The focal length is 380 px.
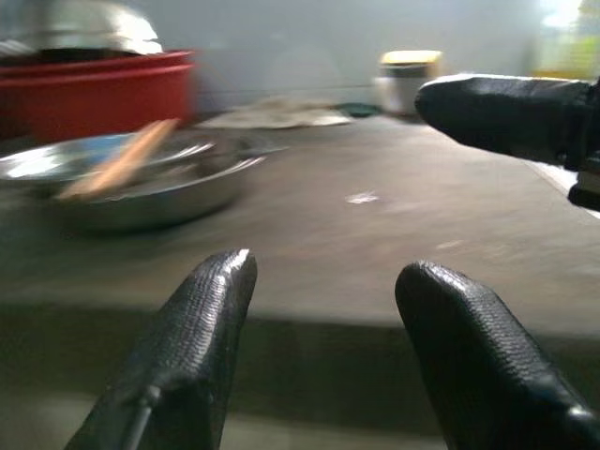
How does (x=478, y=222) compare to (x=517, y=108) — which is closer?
(x=517, y=108)

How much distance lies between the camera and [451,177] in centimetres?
30.2

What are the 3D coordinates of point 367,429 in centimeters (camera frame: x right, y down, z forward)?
(3.3, 9.9, 18.3)

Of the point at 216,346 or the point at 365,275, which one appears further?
the point at 365,275

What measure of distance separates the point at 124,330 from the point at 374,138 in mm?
349

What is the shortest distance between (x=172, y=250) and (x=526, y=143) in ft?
0.62

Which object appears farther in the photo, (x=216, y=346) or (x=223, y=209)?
(x=223, y=209)

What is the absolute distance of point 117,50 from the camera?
0.49m

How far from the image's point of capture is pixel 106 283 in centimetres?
20.3

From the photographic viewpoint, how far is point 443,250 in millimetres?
200

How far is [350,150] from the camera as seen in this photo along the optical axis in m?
0.41

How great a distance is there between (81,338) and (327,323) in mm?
131

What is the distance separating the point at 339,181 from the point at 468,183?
10.0 cm

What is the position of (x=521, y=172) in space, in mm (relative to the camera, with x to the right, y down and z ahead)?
(175, -41, 295)

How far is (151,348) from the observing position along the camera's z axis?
0.06m

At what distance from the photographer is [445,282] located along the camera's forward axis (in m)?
0.08

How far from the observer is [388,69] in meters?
0.53

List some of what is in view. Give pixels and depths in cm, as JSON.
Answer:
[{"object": "bowls", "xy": [167, 203], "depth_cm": 23.8}]
